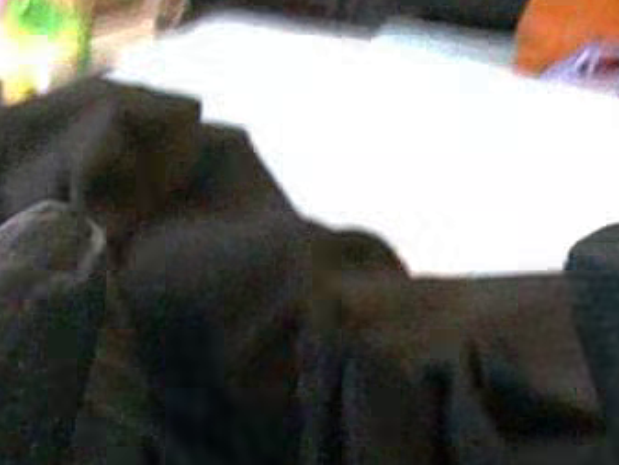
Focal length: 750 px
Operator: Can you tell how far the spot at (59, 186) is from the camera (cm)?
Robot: 15.4
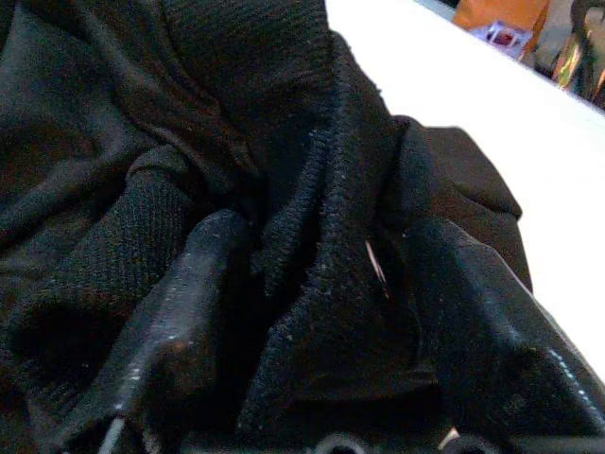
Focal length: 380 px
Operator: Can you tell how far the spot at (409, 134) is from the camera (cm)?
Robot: 11.3
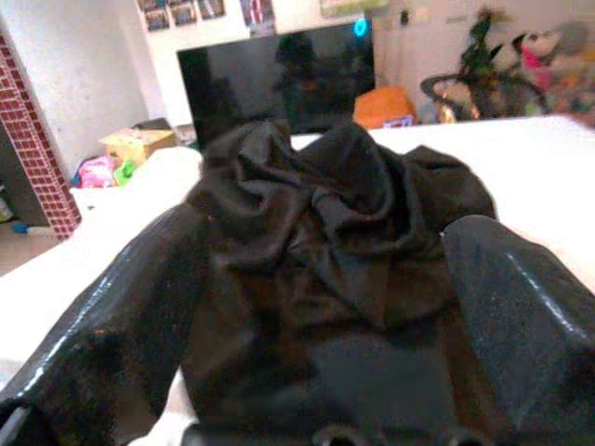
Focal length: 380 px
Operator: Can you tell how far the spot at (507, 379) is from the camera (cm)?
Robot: 7.4
